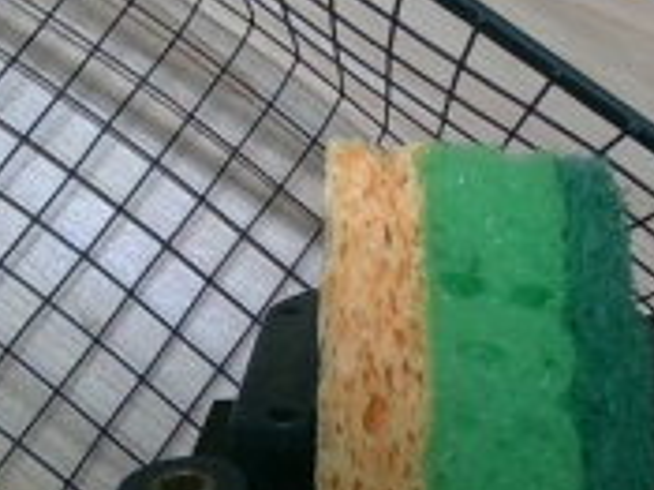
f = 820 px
Input: Tell me the distance from the viewpoint to pixel (x=65, y=140).
Output: 18.5 centimeters.
Input: Locate a sponge with one point. If something is missing from the image, reply 'N/A'.
Output: (x=487, y=454)
